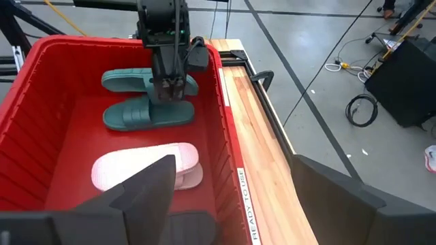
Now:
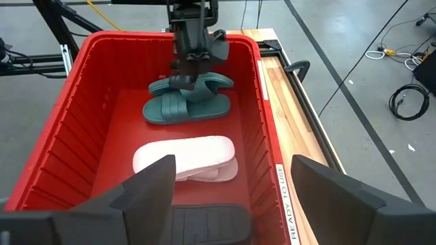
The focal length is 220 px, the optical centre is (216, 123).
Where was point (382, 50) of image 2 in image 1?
[339, 63]
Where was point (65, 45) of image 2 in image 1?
[17, 47]
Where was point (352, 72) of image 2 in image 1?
[313, 82]
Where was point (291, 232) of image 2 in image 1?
[253, 233]
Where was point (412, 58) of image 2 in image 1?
[363, 71]
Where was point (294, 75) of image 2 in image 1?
[259, 84]
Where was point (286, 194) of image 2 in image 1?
[247, 197]
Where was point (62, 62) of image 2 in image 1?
[14, 66]
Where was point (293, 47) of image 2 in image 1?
[260, 58]
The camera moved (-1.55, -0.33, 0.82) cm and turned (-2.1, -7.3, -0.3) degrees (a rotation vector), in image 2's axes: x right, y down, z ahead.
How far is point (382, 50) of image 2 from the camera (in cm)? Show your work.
In image 1: (339, 63)
Lens distortion: small
Without the rotation = (339, 63) rotated by (2.1, 7.3, 0.3) degrees = (381, 49)
Disparity in x = 381 − 382 = -1 px, too small to triangulate
Depth by eye ≈ 229.9 cm
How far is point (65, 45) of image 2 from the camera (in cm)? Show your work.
In image 1: (17, 47)
Lens distortion: small
Without the rotation = (17, 47) rotated by (2.1, 7.3, 0.3) degrees = (61, 45)
Disparity in x = 61 − 65 = -4 px, too small to triangulate
Depth by eye ≈ 69.3 cm
